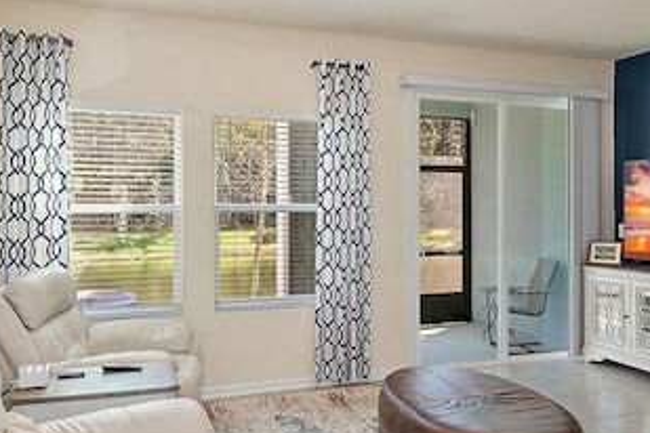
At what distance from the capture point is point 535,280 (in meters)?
5.61

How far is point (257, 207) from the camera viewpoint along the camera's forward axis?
4.71m

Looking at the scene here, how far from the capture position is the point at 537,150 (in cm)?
558

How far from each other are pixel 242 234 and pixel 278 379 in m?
1.10

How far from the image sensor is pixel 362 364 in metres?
4.88

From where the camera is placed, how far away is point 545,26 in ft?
15.2

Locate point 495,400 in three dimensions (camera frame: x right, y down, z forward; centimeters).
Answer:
(81, 87, 303)

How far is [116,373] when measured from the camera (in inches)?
116

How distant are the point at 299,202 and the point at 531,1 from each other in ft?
7.01

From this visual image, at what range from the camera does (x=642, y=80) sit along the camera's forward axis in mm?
5469

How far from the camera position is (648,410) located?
13.8 feet

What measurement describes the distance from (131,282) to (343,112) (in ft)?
6.39

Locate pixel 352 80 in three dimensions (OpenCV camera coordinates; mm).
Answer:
(213, -1030, 4841)

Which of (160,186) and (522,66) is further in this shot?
(522,66)

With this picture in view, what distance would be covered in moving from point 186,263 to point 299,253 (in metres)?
0.86

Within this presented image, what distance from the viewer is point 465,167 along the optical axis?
18.1 ft

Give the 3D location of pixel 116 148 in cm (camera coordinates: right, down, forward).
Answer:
(-140, -46, 439)

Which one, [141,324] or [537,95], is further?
[537,95]

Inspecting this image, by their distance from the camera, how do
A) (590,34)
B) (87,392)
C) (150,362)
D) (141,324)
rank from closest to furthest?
(87,392) → (150,362) → (141,324) → (590,34)

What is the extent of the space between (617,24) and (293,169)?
8.51ft

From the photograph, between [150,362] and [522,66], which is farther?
[522,66]

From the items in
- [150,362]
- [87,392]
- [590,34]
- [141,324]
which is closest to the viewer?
[87,392]

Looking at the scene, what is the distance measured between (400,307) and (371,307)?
26 cm
